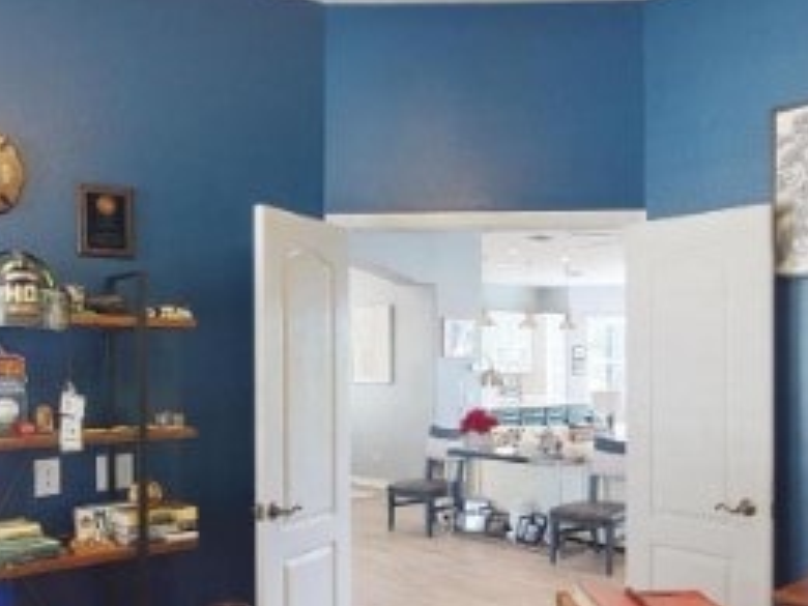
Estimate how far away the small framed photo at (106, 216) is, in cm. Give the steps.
Endpoints: (106, 184), (106, 258)
True size ~ 26.4 cm
Apparent size = 258 - 184 = 74 px
Focal length ~ 820 px
Distance = focal length * true size / apparent size = 820 * 26.4 / 74 = 292.5 cm
